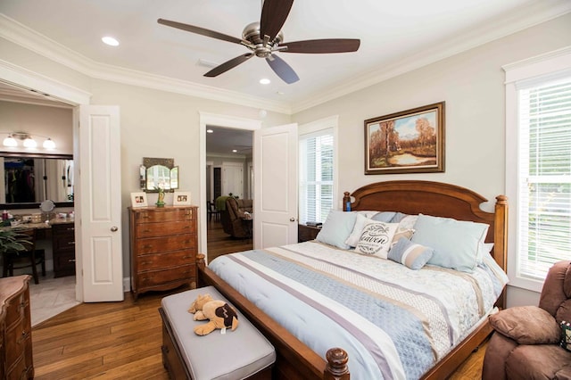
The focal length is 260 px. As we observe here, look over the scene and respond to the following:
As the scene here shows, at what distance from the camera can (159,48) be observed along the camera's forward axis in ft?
9.20

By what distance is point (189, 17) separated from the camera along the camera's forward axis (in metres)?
2.27

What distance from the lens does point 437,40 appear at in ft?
8.70

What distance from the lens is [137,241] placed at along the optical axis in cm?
316

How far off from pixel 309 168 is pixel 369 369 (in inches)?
144

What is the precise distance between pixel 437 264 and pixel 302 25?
2.38m

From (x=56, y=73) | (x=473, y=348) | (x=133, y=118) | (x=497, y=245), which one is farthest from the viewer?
(x=133, y=118)

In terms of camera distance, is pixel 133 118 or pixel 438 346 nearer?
pixel 438 346

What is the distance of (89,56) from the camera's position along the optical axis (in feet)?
9.75

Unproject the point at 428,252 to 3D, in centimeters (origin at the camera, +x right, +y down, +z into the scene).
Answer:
(118, 52, 219)

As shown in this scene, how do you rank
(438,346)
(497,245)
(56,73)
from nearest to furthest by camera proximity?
(438,346) → (497,245) → (56,73)

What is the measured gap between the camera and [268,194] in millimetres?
4152

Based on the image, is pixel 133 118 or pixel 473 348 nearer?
pixel 473 348

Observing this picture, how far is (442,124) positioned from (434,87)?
1.41 ft

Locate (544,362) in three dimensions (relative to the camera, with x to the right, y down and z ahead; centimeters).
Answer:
(130, 87, 133)

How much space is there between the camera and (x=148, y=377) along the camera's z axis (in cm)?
193

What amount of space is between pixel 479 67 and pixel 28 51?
4.33 m

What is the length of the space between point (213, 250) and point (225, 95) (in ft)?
10.4

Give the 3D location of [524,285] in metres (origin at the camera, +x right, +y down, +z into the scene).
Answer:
(2.05, 0.82, 2.27)

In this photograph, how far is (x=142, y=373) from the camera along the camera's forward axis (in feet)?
6.46

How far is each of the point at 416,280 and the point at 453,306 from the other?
0.88 ft

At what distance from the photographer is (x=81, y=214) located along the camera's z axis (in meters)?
3.09

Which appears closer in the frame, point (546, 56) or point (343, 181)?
point (546, 56)
